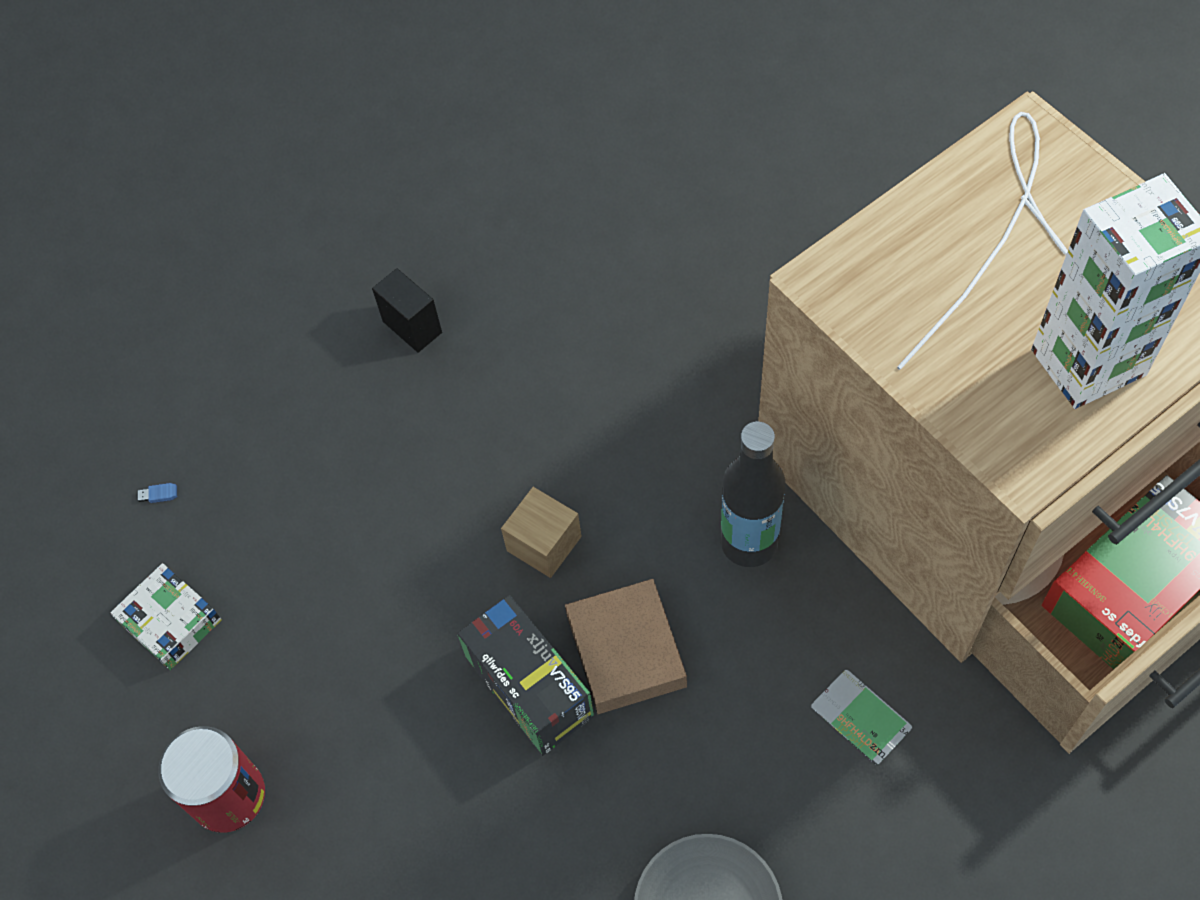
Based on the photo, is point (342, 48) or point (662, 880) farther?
point (342, 48)

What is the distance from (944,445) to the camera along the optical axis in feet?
4.216

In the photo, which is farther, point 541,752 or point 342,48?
point 342,48

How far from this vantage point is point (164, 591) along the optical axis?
62.42 inches

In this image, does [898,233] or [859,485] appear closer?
[898,233]

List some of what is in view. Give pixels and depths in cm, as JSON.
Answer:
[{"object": "bottle", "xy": [752, 500], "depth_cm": 146.9}, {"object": "card", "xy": [861, 717], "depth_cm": 151.8}]

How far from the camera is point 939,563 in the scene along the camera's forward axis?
1.436 meters

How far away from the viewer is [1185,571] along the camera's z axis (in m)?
1.494

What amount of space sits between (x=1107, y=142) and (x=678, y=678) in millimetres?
848

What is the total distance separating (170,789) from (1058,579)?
859 mm

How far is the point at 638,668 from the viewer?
1518mm

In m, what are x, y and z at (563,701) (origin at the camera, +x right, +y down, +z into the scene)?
(-0.035, 0.238, 1.464)

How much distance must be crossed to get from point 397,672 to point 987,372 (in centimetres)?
65.8

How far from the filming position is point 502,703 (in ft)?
5.034

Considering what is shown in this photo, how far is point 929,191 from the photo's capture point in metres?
1.407

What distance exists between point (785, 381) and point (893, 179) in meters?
0.456

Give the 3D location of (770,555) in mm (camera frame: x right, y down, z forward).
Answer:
(176, 109, 1592)

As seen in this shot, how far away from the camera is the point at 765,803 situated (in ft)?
4.869
